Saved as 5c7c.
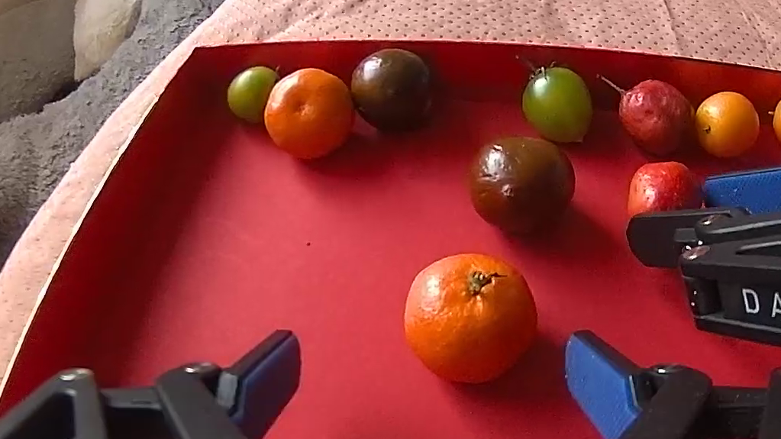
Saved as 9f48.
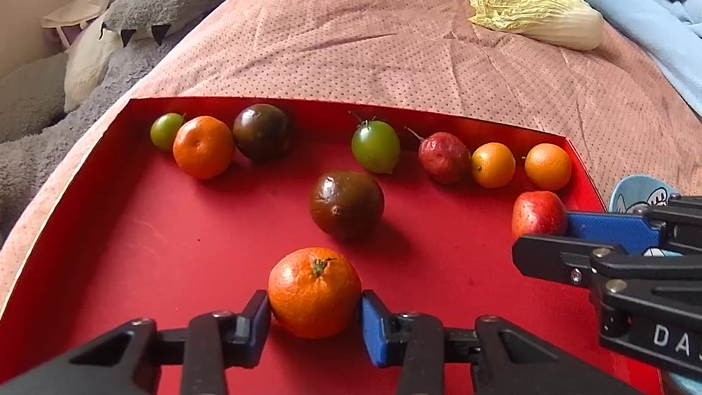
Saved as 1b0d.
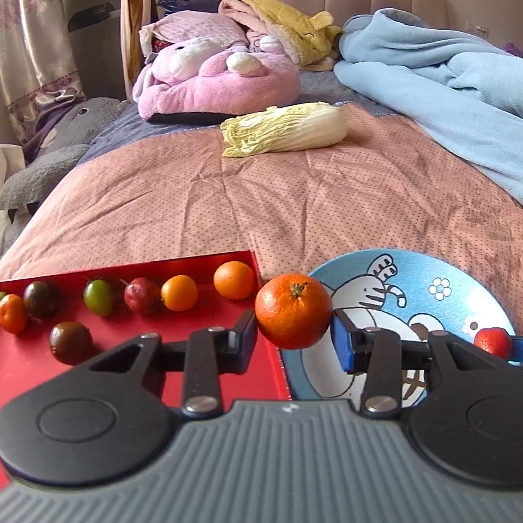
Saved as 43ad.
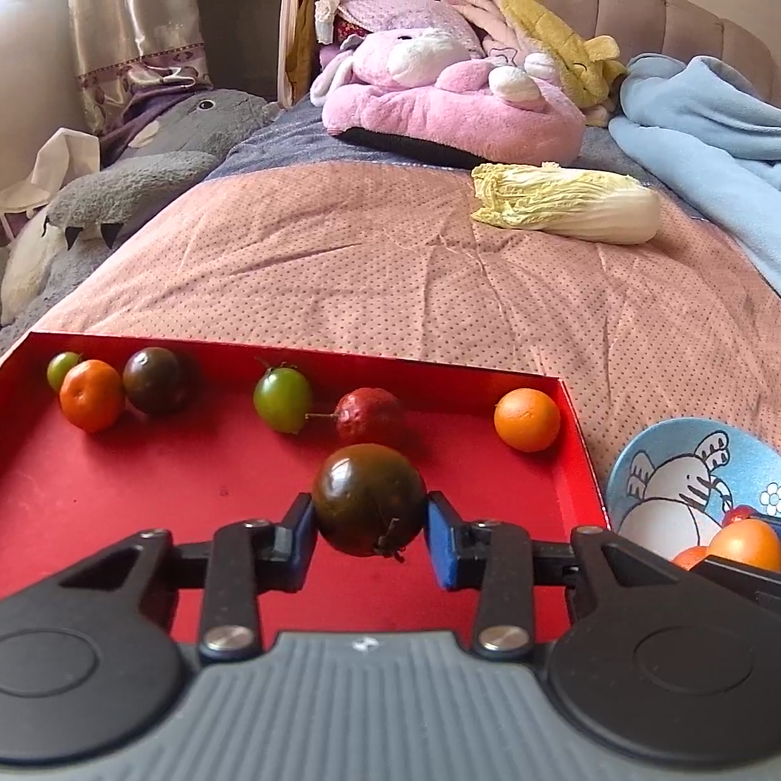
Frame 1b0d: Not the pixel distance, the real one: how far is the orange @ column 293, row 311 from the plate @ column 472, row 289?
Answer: 8.3 inches
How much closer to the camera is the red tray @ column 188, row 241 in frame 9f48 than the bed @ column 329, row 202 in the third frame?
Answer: 7.2 inches
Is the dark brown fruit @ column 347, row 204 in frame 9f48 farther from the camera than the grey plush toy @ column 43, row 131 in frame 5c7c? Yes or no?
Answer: No
